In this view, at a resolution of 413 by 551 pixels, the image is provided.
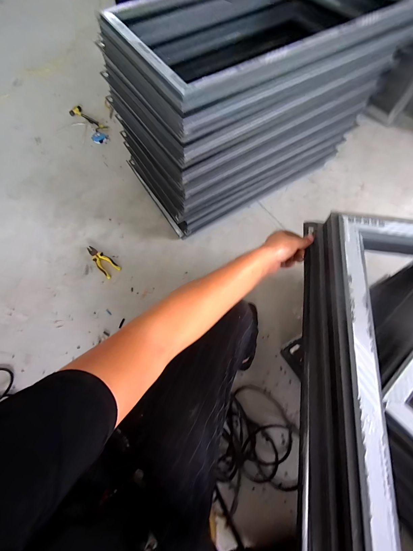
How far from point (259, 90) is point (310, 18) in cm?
73.5

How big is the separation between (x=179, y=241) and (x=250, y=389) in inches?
26.98

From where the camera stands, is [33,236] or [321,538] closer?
[321,538]

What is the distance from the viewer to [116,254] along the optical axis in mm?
1123

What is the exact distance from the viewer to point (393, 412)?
1.200ft

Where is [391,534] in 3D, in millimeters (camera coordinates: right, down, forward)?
(191, 267, 251)

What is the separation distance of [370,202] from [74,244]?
144.4 cm

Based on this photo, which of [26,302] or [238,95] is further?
[26,302]

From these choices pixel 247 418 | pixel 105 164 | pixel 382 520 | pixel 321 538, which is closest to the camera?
pixel 382 520

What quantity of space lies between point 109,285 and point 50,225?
454mm

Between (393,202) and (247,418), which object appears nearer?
(247,418)

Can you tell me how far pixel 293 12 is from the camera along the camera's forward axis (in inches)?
40.12

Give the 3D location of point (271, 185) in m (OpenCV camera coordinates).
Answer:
(0.313, -0.433, 1.170)

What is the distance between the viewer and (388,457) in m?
0.278

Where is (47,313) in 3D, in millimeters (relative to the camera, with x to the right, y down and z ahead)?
(-647, 153, 991)

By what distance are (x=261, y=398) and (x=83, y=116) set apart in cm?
176.0

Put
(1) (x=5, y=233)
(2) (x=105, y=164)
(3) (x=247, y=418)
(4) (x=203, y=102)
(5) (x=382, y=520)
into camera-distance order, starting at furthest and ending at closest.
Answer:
(2) (x=105, y=164) > (1) (x=5, y=233) > (3) (x=247, y=418) > (4) (x=203, y=102) > (5) (x=382, y=520)

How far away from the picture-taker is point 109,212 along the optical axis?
47.70 inches

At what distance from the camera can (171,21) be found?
1.005m

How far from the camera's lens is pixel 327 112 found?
0.929 metres

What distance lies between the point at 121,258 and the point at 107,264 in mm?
68

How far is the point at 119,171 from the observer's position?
1.330m

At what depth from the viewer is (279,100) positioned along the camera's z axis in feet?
2.416
